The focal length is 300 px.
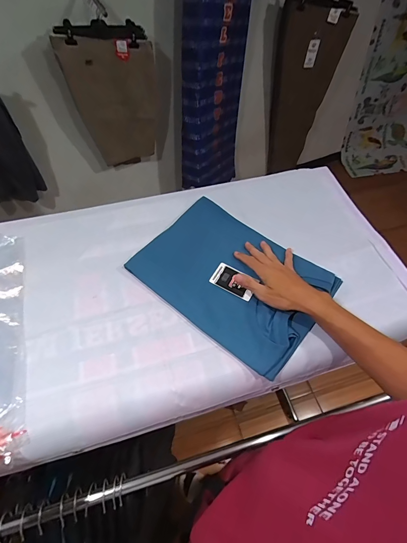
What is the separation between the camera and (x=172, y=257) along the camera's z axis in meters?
0.608

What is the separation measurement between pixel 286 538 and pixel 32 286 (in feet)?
1.783

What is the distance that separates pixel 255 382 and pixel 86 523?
16.11 inches

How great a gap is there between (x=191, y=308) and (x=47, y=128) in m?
1.355

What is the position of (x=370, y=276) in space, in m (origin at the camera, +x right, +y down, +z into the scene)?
(0.325, 0.009, 0.587)

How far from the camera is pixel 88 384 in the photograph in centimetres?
47.3

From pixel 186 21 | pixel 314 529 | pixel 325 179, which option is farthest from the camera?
pixel 186 21

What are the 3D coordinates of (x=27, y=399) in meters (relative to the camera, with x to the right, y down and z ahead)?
(-0.267, 0.194, 0.459)

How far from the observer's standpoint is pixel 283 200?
704 millimetres

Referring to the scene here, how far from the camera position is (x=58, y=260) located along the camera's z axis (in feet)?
1.968

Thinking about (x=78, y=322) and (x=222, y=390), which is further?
(x=78, y=322)

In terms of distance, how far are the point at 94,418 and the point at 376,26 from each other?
234.5 centimetres

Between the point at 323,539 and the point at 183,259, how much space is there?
470 millimetres

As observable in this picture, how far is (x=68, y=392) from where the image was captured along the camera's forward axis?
46.3 centimetres

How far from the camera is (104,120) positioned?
1.386 meters

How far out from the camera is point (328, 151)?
2153mm

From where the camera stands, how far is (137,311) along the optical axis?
21.93 inches

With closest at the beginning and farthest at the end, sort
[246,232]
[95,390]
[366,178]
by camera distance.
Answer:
[95,390], [246,232], [366,178]

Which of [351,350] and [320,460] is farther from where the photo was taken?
[351,350]

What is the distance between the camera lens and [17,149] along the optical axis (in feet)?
3.979

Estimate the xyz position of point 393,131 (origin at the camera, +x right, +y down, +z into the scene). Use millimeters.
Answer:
(1356, -997, 2154)

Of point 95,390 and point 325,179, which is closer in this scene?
point 95,390

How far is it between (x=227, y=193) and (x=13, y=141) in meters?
0.991
